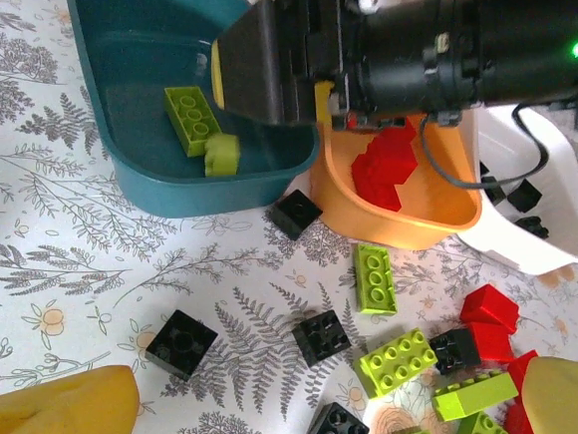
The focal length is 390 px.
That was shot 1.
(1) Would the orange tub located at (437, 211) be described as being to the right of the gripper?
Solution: yep
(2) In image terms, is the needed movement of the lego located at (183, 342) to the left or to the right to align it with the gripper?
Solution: right
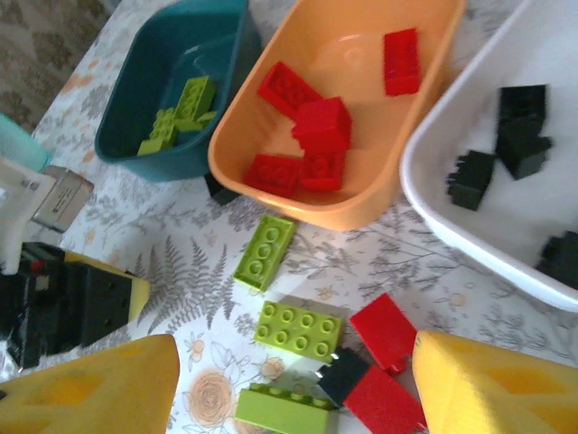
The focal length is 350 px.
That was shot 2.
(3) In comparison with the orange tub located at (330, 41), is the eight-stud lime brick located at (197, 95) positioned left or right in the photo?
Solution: left
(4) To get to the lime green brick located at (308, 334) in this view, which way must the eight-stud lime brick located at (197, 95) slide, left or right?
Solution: right
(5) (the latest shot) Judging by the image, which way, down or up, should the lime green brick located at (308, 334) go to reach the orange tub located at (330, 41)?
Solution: up
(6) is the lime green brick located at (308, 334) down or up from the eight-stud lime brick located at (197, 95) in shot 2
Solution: down
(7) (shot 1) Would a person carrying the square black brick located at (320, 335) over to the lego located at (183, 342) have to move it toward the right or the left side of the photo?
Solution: left
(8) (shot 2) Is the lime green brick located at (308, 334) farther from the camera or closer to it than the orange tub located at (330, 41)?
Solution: closer
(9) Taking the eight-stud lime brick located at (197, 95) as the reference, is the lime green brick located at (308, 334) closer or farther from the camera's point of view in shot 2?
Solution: closer
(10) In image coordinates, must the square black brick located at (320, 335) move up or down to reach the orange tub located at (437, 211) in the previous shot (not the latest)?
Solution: up
